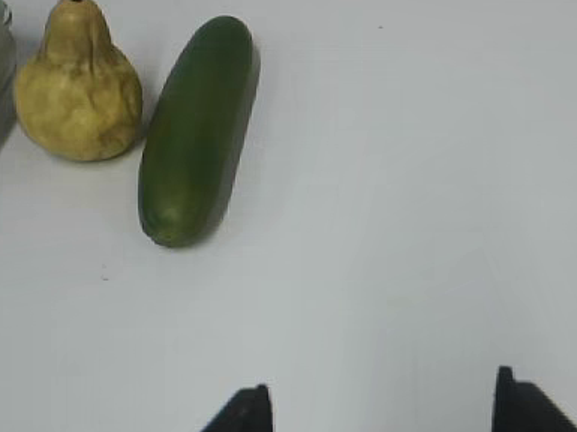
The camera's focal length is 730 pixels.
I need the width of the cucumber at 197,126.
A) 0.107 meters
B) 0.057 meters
B)
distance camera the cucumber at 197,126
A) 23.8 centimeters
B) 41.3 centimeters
B)
